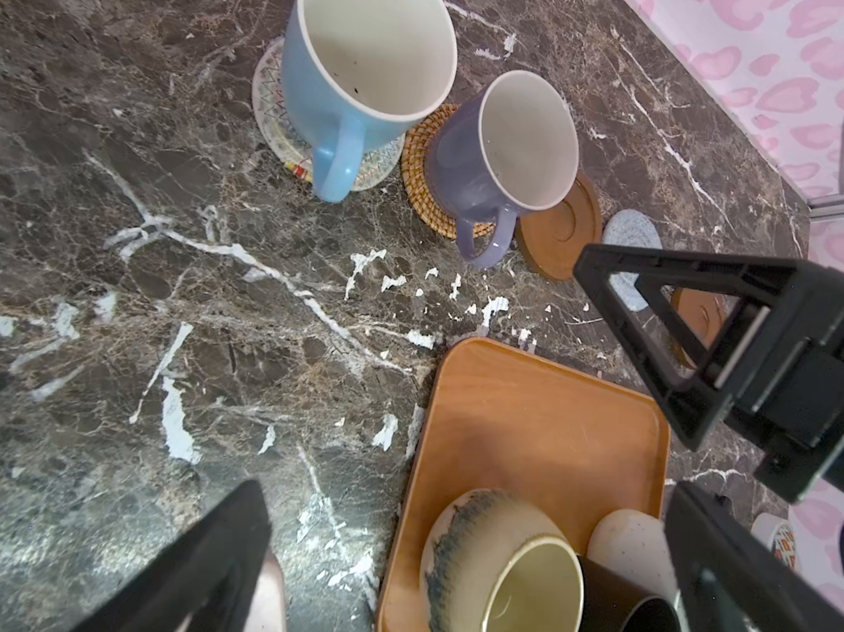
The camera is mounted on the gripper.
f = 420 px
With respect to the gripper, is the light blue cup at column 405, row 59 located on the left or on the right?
left

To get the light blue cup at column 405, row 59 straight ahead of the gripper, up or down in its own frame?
up

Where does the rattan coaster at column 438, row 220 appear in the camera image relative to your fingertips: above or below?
above

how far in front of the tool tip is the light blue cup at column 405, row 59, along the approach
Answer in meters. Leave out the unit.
0.221

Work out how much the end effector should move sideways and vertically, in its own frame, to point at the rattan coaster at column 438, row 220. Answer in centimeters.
1.6 left, 3.4 down

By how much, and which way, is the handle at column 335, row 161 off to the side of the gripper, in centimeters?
5.9 left

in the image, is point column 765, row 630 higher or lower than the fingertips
lower

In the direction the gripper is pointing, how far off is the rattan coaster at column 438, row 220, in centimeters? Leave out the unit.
25.6

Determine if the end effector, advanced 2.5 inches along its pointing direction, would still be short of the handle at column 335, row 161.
yes

